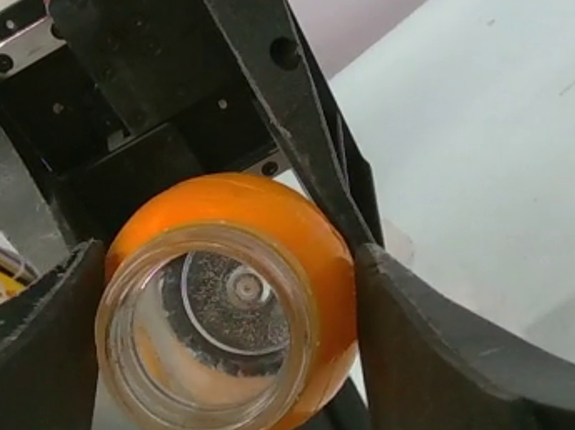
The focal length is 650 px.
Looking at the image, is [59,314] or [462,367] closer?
[462,367]

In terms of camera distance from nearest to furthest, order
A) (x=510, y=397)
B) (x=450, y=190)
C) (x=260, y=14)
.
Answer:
1. (x=510, y=397)
2. (x=260, y=14)
3. (x=450, y=190)

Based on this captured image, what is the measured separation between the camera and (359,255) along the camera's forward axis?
0.448 feet

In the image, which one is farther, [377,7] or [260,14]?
[377,7]

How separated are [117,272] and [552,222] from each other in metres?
0.49

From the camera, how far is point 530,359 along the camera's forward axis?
0.281 ft

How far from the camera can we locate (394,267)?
125 millimetres

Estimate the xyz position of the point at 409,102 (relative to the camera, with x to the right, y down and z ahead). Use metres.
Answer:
(0.132, -0.123, 0.718)

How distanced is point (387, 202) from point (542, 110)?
16.6 centimetres

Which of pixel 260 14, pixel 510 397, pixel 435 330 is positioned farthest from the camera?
pixel 260 14

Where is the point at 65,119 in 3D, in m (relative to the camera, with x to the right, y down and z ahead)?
(-0.072, -0.031, 0.204)

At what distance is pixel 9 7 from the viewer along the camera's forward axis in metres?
0.18

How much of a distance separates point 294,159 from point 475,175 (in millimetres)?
470

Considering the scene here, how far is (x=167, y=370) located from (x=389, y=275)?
0.05 meters

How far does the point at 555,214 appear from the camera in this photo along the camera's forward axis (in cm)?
55.4

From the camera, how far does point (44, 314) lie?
9.7 cm

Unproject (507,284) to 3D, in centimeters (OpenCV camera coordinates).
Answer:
(17.6, 5.5, 54.2)

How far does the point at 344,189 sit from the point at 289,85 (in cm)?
3.2

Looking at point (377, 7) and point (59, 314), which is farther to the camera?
point (377, 7)

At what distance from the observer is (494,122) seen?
0.64 meters

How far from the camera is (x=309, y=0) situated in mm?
806

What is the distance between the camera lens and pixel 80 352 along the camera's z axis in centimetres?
11.3
